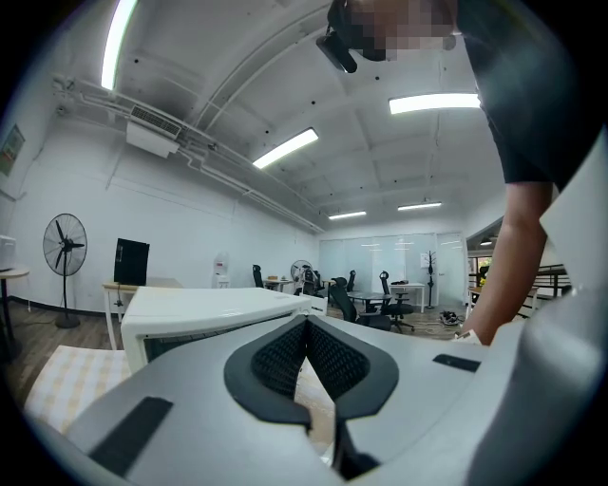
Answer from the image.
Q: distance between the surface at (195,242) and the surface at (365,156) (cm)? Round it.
Roughly 412cm in a straight line.
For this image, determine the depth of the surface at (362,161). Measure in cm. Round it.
Somewhere near 311cm.
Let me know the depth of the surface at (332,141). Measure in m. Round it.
Estimated at 2.61m.
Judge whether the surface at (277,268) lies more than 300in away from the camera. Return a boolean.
False
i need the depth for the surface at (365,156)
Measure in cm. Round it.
The depth is 290cm.
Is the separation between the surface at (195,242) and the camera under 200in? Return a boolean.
True
